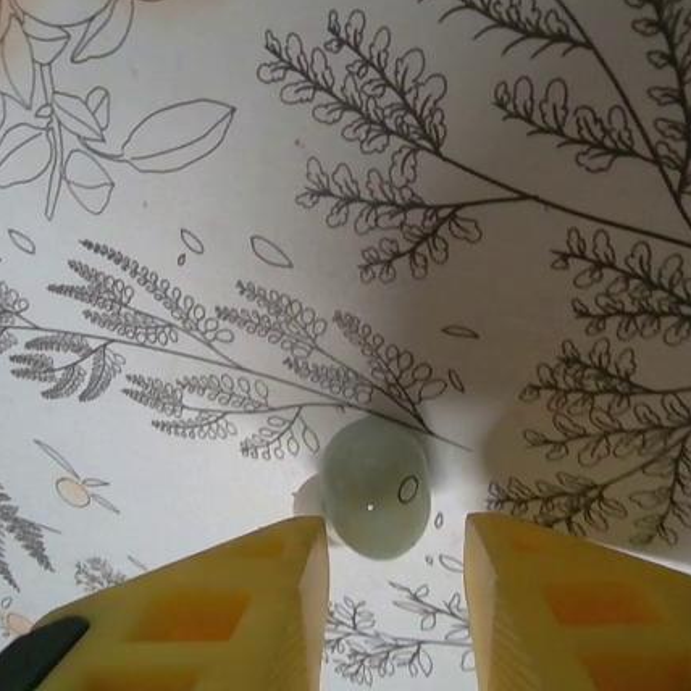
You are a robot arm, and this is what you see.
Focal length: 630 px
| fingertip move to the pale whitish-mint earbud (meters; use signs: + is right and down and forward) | [0.00, -0.01, 0.00] |
